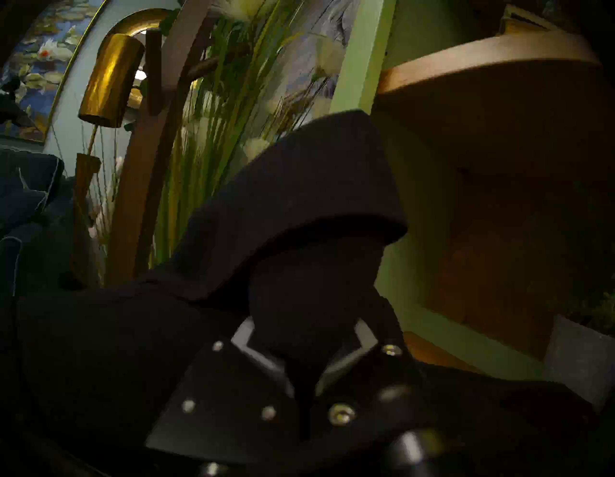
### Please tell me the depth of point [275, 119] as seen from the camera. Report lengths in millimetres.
1110

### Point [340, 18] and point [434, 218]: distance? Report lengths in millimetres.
918

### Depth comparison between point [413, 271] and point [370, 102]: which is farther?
point [413, 271]

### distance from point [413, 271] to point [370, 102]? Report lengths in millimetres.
266

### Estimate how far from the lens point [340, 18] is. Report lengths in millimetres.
777

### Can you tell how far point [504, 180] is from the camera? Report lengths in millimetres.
334

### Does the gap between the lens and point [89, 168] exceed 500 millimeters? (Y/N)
Y.

